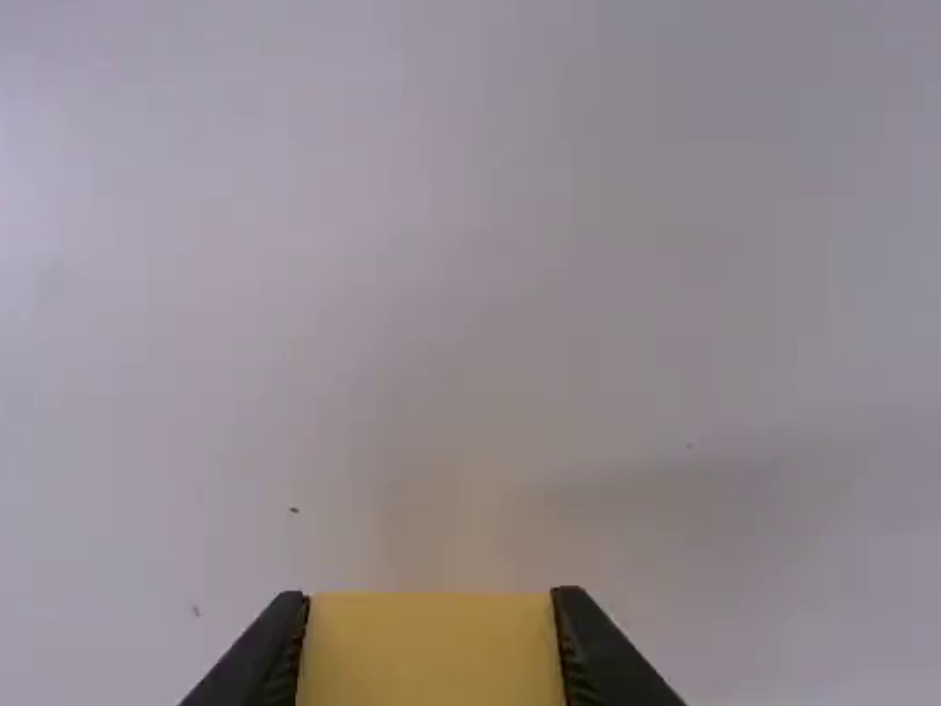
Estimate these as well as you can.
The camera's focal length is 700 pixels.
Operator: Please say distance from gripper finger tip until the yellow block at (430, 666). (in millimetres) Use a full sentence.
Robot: The yellow block at (430, 666) is located 14 millimetres from the end effector's fingertips.
